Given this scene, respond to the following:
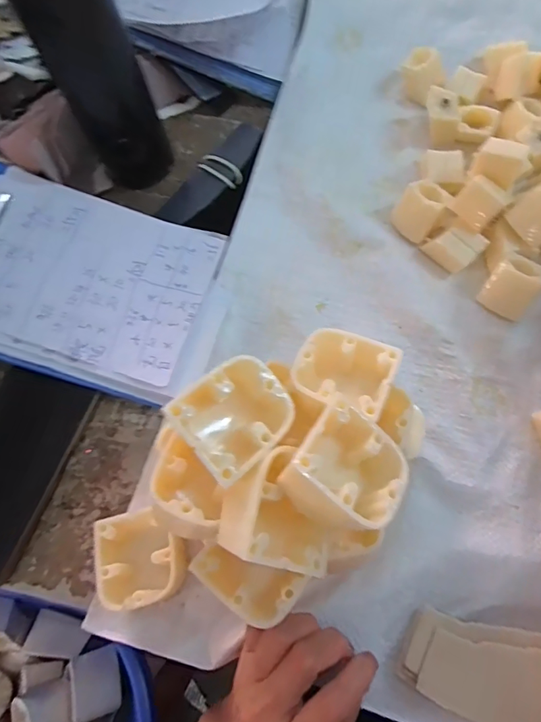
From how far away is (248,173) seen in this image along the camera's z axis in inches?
16.23

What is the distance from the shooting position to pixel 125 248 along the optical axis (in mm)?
377

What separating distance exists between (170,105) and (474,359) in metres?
0.377

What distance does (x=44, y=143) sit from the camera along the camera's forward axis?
1.190 feet

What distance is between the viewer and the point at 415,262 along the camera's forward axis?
0.385 meters

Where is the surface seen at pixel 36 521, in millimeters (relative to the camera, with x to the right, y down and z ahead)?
(-164, 112, 351)

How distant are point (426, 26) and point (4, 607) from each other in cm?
72.0

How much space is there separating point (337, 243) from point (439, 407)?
0.162 m

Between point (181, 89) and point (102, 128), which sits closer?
point (102, 128)

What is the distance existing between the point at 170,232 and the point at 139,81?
0.395 ft

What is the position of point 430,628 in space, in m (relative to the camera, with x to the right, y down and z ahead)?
(0.104, 0.168, 0.301)

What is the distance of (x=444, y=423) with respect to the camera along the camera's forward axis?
1.135 ft

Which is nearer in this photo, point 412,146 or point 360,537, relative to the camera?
point 360,537

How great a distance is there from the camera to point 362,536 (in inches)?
10.47

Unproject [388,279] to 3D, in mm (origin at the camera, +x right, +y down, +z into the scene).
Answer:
(102, -71, 381)

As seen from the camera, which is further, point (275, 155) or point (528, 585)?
point (275, 155)

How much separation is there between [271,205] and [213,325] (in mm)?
125

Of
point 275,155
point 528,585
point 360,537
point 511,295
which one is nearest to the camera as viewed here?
point 360,537

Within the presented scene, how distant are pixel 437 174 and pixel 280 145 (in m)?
0.147

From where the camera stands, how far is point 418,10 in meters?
0.457

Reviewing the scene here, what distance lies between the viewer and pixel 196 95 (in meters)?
0.439

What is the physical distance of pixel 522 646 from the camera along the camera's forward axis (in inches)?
11.59

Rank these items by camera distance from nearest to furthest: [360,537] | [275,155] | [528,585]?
[360,537] < [528,585] < [275,155]
